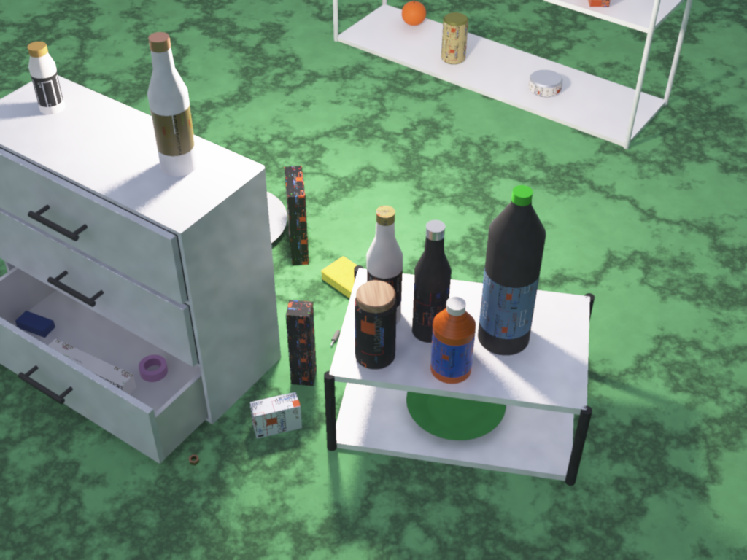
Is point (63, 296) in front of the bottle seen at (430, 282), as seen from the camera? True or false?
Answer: false
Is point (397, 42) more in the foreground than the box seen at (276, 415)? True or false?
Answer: false
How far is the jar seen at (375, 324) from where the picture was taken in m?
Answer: approx. 1.57 m
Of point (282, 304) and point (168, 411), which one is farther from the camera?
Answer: point (282, 304)
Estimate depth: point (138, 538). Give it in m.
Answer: approx. 1.63 m
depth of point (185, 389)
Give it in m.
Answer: approx. 1.71 m
